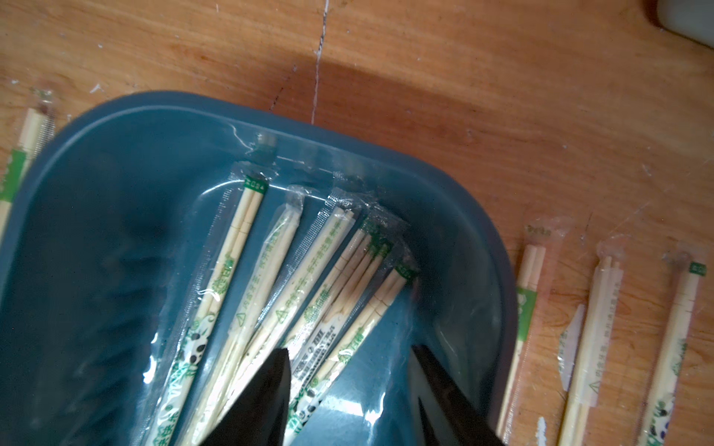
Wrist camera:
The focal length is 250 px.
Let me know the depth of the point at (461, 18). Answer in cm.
The point at (461, 18) sits about 14.7 centimetres away.
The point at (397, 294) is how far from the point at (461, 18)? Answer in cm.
Estimated: 15.4 centimetres.
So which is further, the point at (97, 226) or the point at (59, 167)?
Farther: the point at (97, 226)
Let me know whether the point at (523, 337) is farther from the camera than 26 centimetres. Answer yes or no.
no
